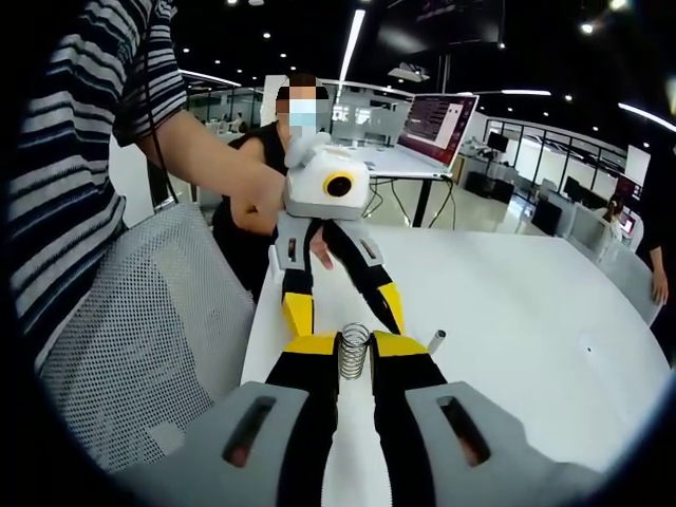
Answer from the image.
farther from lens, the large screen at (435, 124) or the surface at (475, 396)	the large screen at (435, 124)
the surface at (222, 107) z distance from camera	4.193 metres
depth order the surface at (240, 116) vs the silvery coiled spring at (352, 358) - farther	the surface at (240, 116)
